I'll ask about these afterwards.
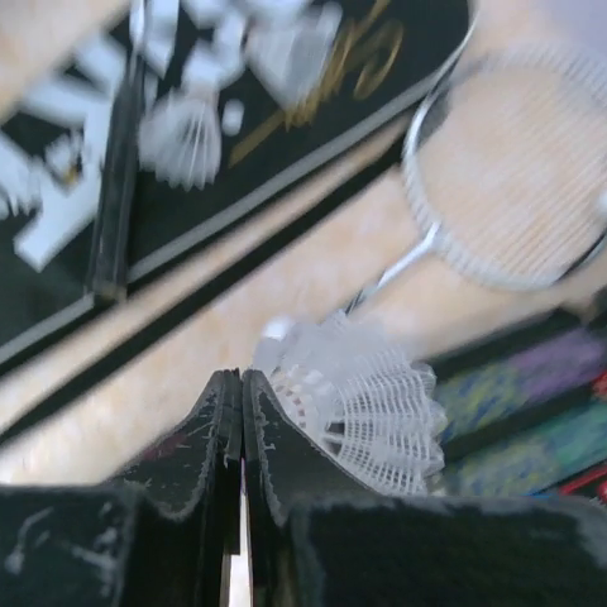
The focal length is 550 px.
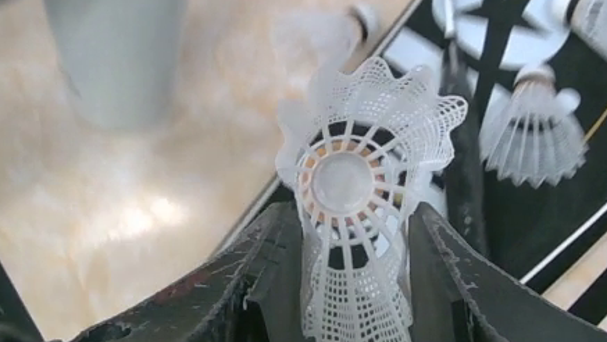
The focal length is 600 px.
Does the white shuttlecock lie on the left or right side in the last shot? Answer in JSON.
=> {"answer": "right"}
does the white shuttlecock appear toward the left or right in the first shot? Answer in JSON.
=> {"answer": "left"}
